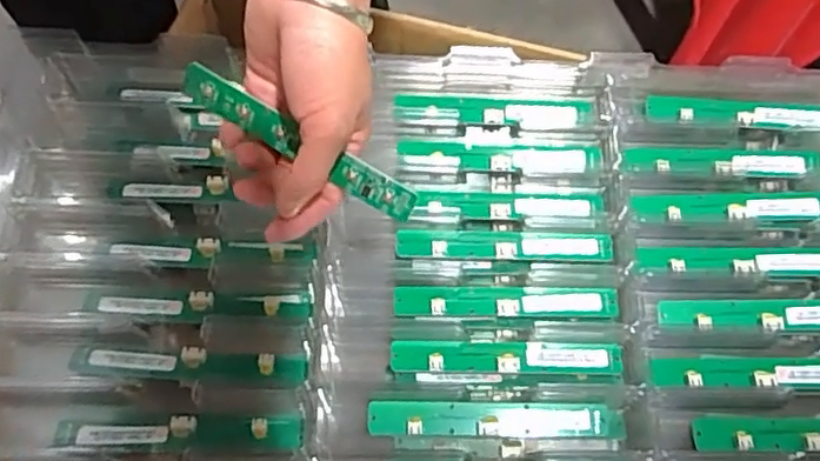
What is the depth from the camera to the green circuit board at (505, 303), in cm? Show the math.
Opposite edges: (393, 300), (618, 303)
Actual size across the line of sight ≈ 14.0 cm
Size in pixels = sqrt((618 - 393)^2 + (303 - 300)^2) = 225 px
Focal length ≈ 690 px
Depth = focal length * actual size / size in pixels = 690 * 14.0 / 225 = 42.9 cm
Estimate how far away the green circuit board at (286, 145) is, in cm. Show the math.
Opposite edges: (184, 74), (411, 211)
Actual size across the line of sight ≈ 14.0 cm
Size in pixels = sqrt((411 - 184)^2 + (211 - 74)^2) = 265 px
Depth = focal length * actual size / size in pixels = 690 * 14.0 / 265 = 36.5 cm
